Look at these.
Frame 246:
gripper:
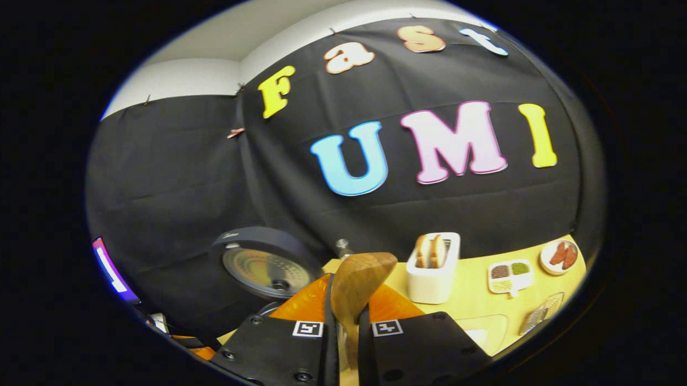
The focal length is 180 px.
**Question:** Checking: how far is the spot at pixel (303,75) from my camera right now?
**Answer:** About 27.1 inches from the camera.

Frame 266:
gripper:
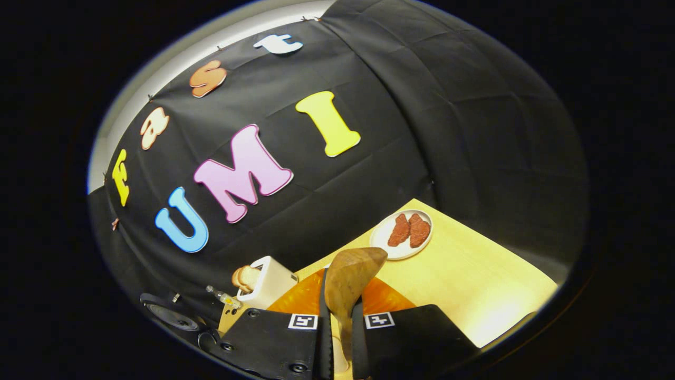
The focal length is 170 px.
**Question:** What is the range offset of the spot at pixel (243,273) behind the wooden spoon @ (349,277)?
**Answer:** Roughly 12.2 inches farther from the camera.

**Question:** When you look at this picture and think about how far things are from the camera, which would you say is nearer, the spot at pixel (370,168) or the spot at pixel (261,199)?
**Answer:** The spot at pixel (261,199).

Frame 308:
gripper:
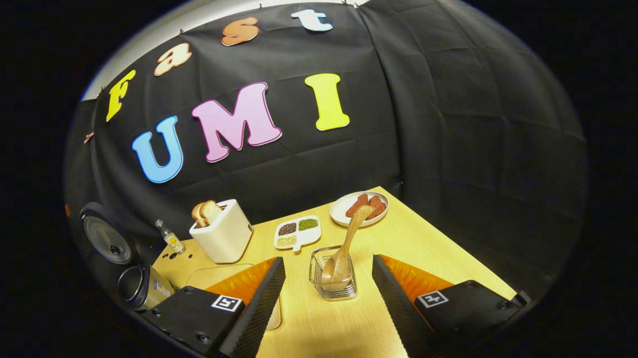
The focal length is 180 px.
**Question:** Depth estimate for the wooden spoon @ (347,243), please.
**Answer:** 11.2 inches or so.

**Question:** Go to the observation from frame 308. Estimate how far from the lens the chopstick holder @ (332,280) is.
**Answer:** Estimated at 10.2 inches.

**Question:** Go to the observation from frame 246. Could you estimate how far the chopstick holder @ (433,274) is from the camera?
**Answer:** 13.0 inches or so.

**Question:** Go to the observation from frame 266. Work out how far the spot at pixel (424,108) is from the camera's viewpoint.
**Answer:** The spot at pixel (424,108) sits about 24.3 inches away.

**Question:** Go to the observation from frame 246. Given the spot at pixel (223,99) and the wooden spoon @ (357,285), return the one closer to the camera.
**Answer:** The wooden spoon @ (357,285), it seems.

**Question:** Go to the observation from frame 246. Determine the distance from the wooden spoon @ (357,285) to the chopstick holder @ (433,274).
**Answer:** 14.2 inches

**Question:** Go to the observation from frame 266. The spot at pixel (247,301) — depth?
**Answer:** 13.5 inches from the camera.

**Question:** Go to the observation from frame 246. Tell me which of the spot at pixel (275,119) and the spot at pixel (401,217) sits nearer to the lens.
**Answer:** It looks like the spot at pixel (401,217) is nearer.

